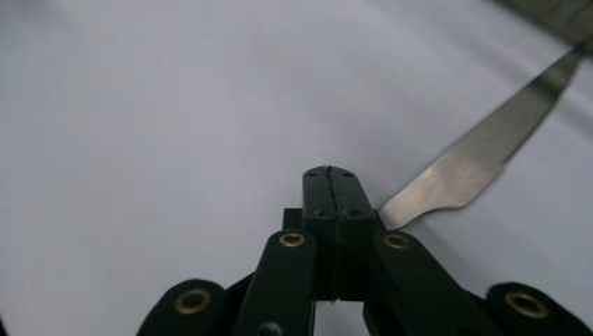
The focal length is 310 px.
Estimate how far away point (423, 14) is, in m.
0.150
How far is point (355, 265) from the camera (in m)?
0.076
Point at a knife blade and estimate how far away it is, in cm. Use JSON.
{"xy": [483, 143], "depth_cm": 12.7}
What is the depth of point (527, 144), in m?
0.124
